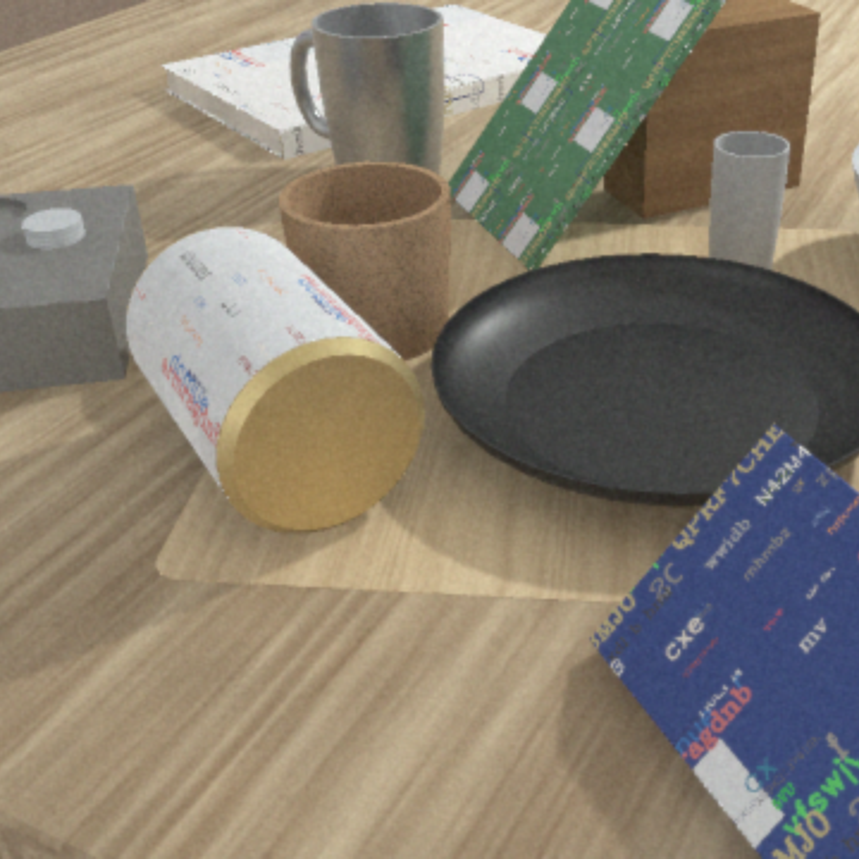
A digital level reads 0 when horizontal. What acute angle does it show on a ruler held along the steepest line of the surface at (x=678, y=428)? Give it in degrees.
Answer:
0
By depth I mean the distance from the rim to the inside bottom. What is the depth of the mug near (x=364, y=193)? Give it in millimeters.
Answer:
58
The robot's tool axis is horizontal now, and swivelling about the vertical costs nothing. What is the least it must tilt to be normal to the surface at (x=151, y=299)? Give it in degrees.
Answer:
38
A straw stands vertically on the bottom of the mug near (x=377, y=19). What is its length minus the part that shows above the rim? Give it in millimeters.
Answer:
86
